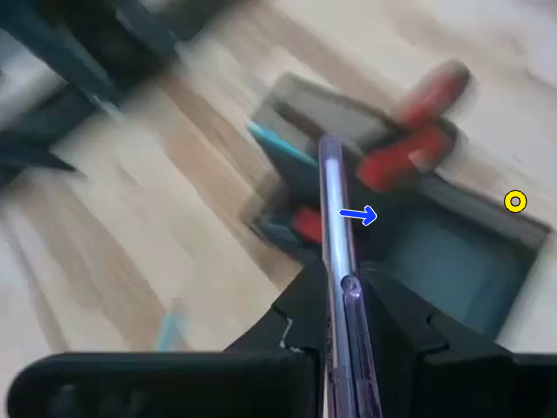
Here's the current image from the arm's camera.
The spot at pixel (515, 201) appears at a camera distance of 29.5 centimetres.
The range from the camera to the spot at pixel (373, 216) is 30.8 centimetres.
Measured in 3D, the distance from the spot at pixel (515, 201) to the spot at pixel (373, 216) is 11.9 centimetres.
